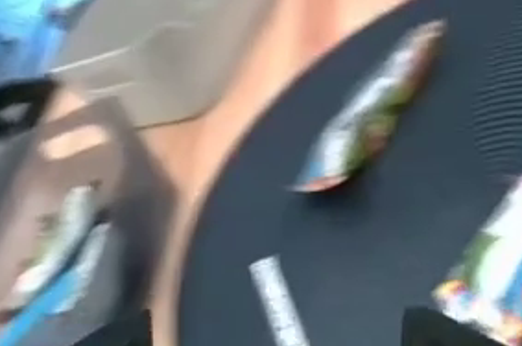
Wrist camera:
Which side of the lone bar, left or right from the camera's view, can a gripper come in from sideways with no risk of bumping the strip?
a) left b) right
b

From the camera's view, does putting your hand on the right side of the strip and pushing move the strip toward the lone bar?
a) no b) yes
a

